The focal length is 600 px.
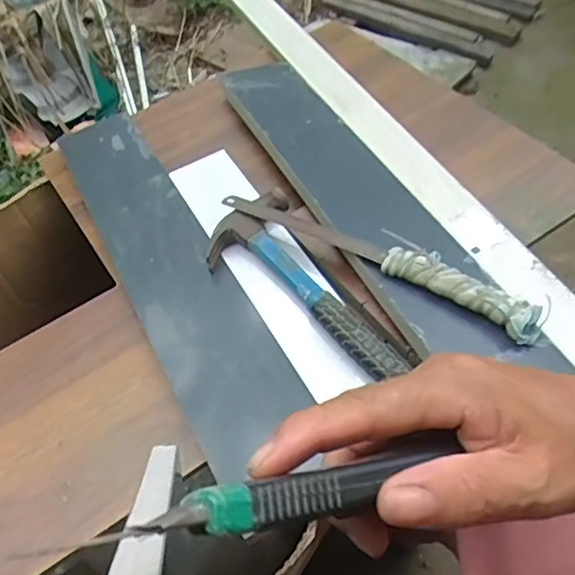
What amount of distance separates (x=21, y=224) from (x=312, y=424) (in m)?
0.630

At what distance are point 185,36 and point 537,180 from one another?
77.43 inches

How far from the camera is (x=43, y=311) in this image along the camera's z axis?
764 millimetres

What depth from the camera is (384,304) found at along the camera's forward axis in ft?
1.669

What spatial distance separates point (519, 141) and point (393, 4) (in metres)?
1.885

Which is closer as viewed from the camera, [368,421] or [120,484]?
[368,421]

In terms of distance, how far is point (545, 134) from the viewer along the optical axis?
184.4 centimetres

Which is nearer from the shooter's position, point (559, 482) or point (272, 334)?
point (559, 482)

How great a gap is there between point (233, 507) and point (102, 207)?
1.798ft

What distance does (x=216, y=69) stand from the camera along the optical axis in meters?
2.084

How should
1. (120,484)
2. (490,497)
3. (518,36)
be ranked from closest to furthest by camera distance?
(490,497)
(120,484)
(518,36)

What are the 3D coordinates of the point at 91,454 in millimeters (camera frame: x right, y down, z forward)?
(-160, 136, 488)

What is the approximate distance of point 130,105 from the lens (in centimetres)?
203.3

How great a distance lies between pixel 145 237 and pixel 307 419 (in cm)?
45.4

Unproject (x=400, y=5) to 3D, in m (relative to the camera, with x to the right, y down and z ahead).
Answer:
(0.434, -1.084, 2.292)

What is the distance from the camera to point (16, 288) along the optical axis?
0.732 m

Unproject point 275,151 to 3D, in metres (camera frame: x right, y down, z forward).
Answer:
(-0.013, -0.149, 0.652)

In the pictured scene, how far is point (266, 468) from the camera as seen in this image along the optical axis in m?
0.180

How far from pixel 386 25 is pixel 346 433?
217.8cm

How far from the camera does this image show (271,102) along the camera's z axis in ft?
2.285

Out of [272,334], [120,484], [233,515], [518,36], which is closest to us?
[233,515]

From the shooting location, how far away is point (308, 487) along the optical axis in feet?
0.568

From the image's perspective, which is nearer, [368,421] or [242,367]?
[368,421]
